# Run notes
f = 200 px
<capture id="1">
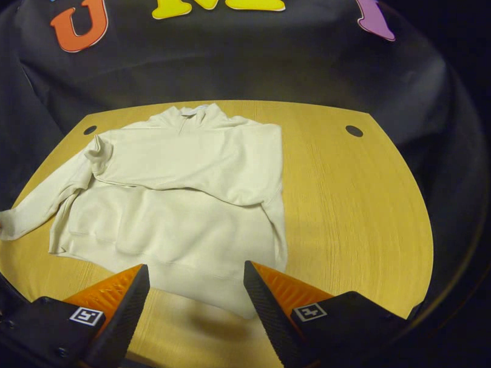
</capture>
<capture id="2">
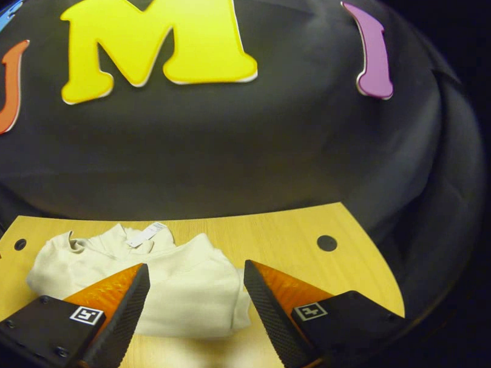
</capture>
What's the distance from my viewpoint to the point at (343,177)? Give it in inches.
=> From the viewpoint of this photo, the point at (343,177) is 18.9 inches away.
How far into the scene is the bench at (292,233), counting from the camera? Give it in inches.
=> The bench at (292,233) sits 17.6 inches from the camera.
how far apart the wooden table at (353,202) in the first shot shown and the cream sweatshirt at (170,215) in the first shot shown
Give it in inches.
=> The cream sweatshirt at (170,215) in the first shot shown lies at a distance from the wooden table at (353,202) in the first shot shown of about 12.9 inches.
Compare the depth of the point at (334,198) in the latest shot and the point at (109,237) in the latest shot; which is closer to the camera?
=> The point at (334,198) in the latest shot and the point at (109,237) in the latest shot differ in depth, and the closer of them is the point at (109,237) in the latest shot.
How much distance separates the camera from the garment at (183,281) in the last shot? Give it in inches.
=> From where the picture was taken, the garment at (183,281) in the last shot is about 11.8 inches away.
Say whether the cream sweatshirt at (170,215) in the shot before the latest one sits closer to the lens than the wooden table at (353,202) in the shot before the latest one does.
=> yes
